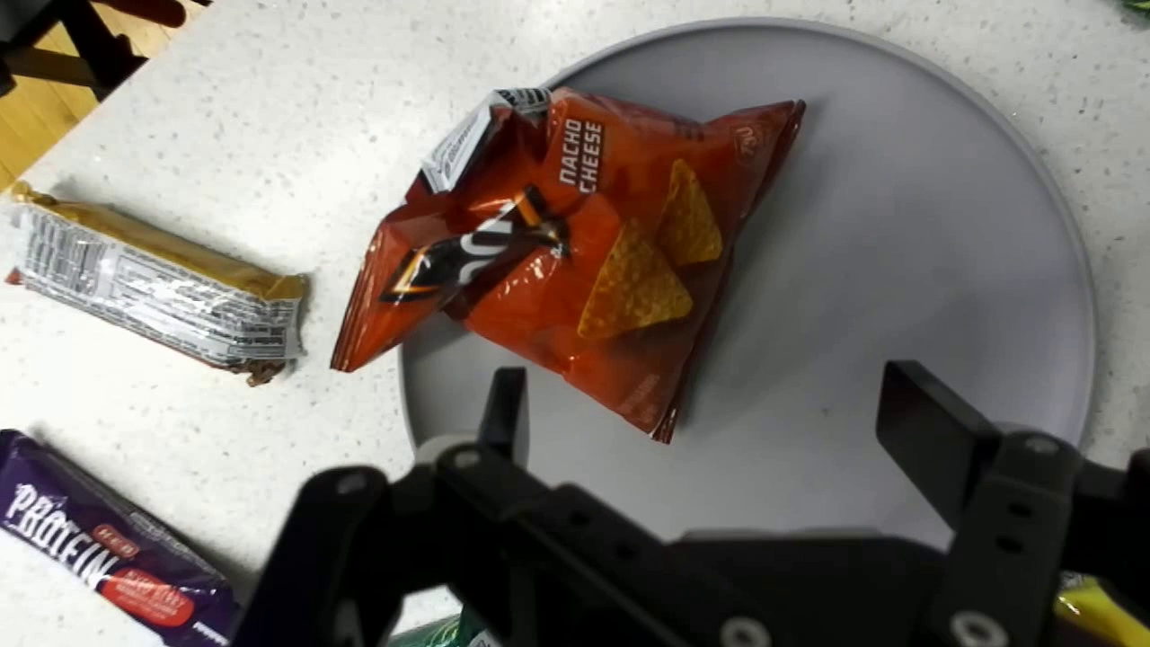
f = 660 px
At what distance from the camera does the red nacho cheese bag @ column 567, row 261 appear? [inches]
8.2
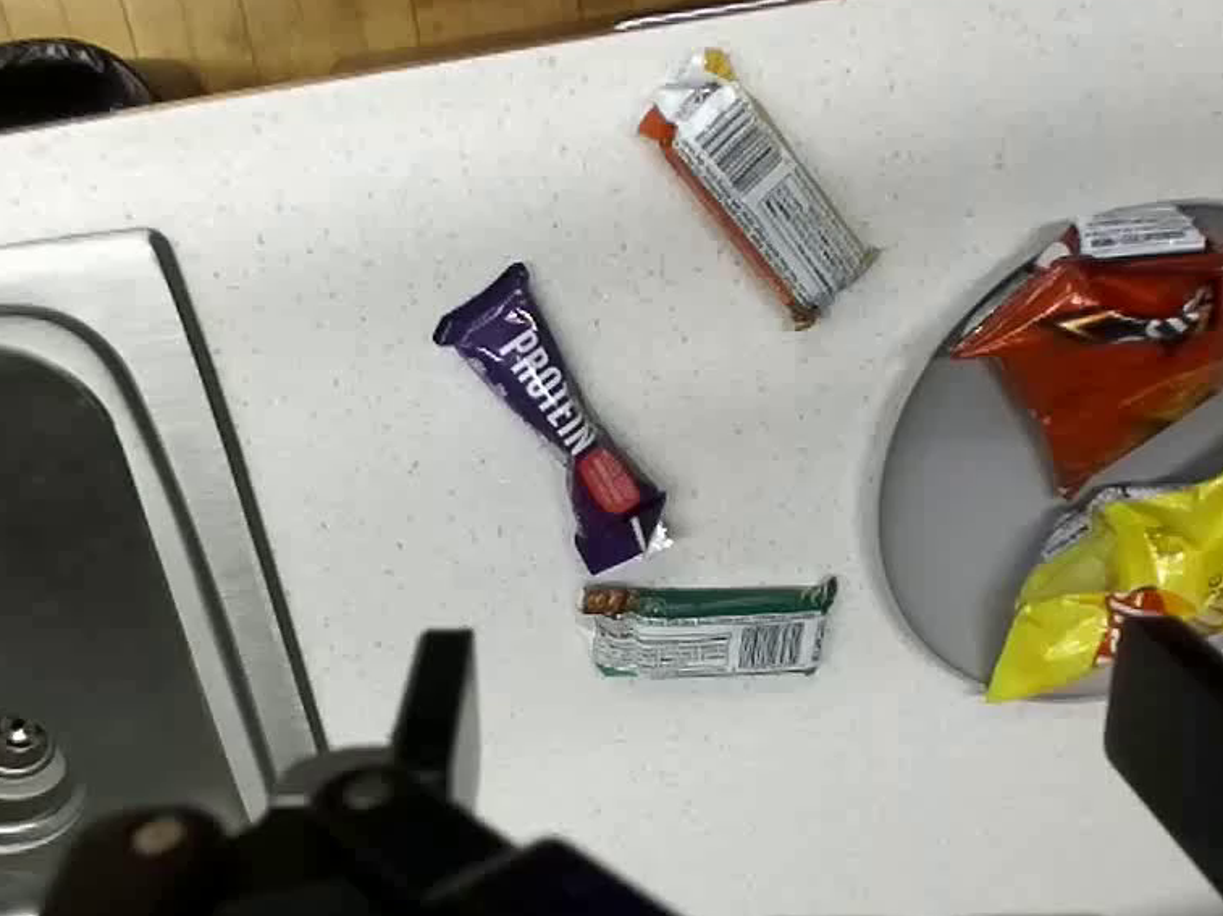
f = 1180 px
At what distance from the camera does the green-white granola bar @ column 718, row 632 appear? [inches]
22.7
